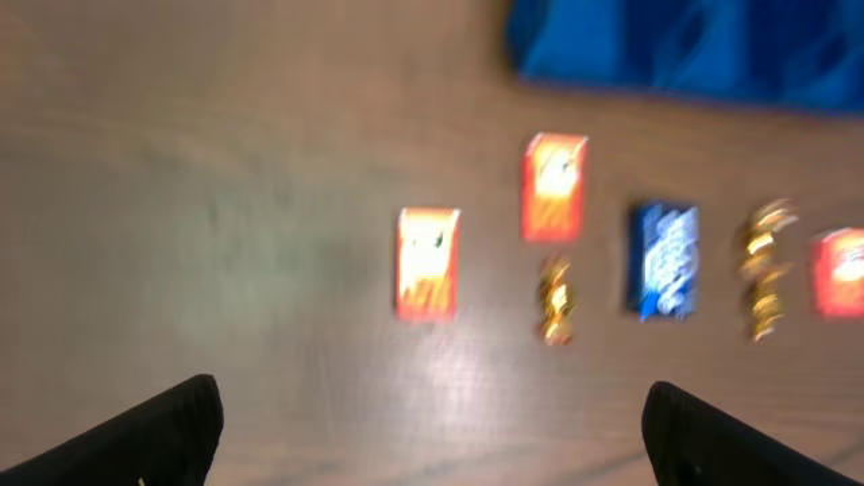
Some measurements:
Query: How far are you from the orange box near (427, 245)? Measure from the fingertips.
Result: About 19.8 centimetres
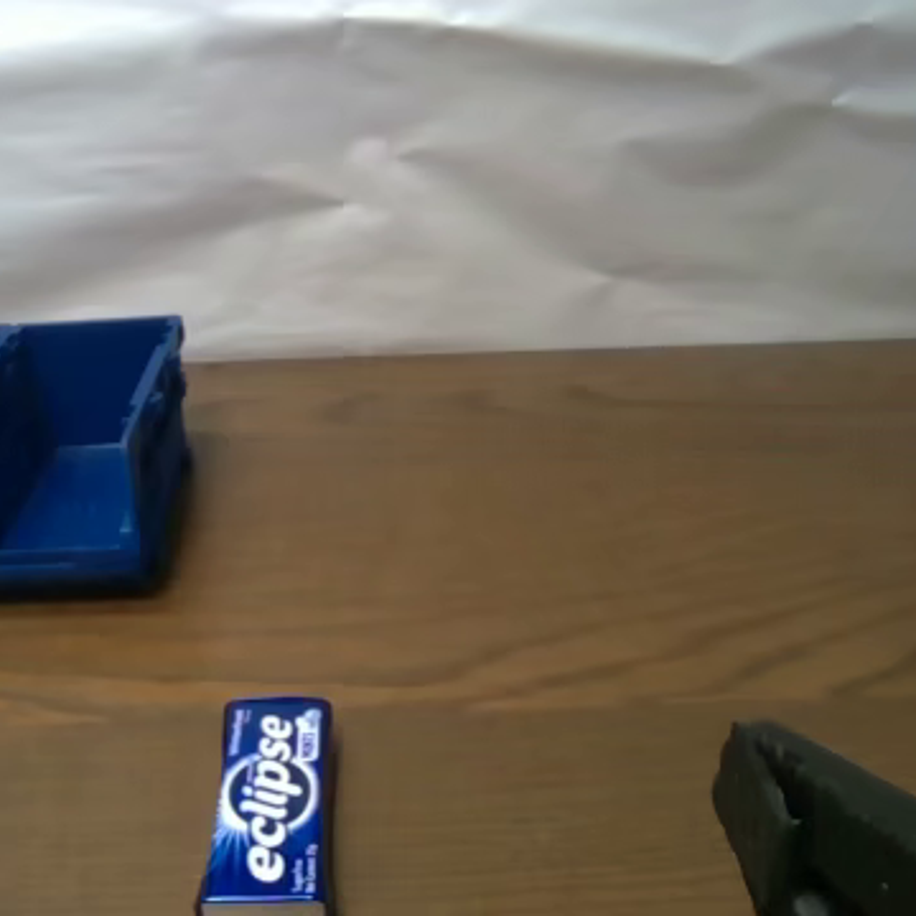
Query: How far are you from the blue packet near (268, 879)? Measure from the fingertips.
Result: About 15.0 centimetres
